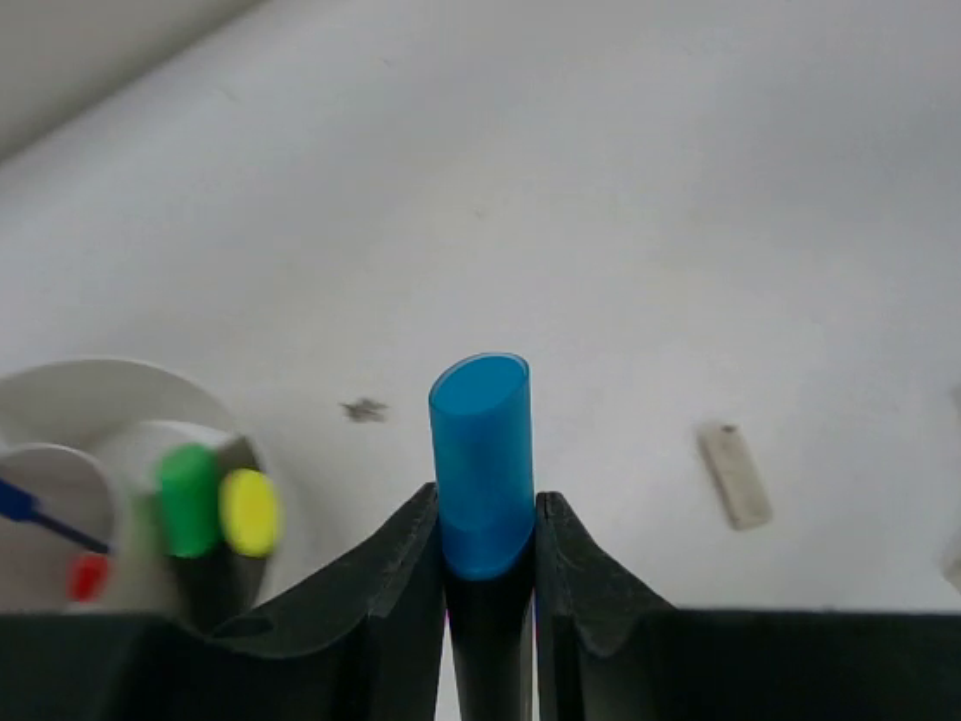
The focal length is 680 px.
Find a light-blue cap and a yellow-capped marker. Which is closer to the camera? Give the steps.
Light-blue cap: at (481, 431), depth ≈ 10.6 cm
Yellow-capped marker: at (251, 514), depth ≈ 21.1 cm
Compare the depths: 10.6 < 21.1
Closer: light-blue cap
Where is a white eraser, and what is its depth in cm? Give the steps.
Pixel: (723, 445)
Endpoints: (716, 427), (756, 527)
Size in pixels = √((756 − 716)² + (527 − 427)²) = 108 px
Actual size ≈ 5.6 cm
Depth = focal length × actual size ÷ size in pixels = 680 × 5.6 ÷ 108 = 35.3 cm
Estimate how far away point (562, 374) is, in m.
0.375
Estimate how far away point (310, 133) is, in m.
0.411
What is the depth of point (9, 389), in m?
0.250
